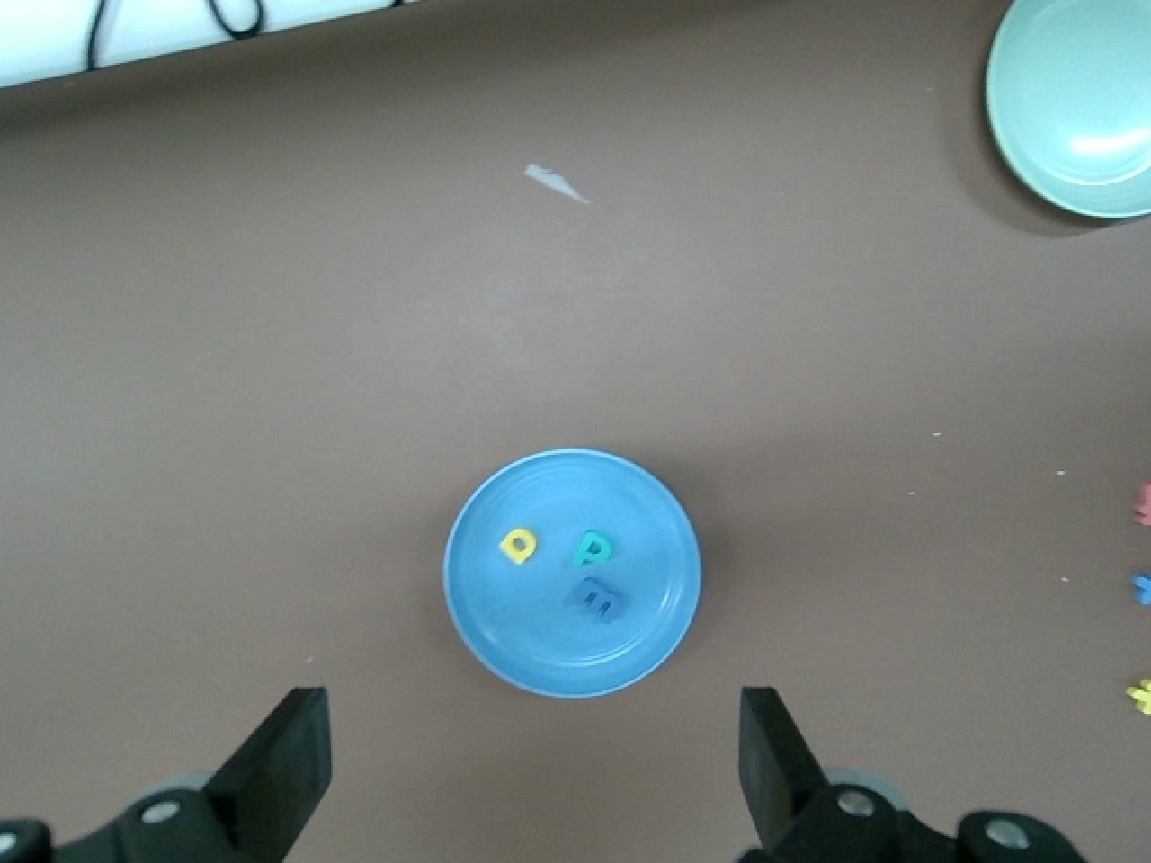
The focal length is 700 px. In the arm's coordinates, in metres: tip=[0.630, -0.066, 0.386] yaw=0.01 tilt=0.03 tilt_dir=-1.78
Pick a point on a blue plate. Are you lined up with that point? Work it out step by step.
Blue plate: at (572, 621)
Spot straight below the gripper: (571, 461)
Error right in the picture ≈ -0.001 m
Error up in the picture ≈ -0.130 m
Picture right, in the arm's axes = (cos(yaw), sin(yaw)) = (cos(0.01), sin(0.01)) = (1.000, 0.010)
Picture up, in the arm's axes = (-sin(yaw), cos(yaw)) = (-0.010, 1.000)
Move = error right * picture right + error up * picture up = -0.001 * (1.000, 0.010) + (-0.130) * (-0.010, 1.000) = (0.000, -0.130) m
Goal = tip + move = (0.630, -0.066) + (0.000, -0.130) = (0.630, -0.196) m
Length of the move = sqrt(0.000^2 + (-0.130)^2) = 0.130 m
Lined up (within 0.02 m)? 0.130 >= 0.02, so no
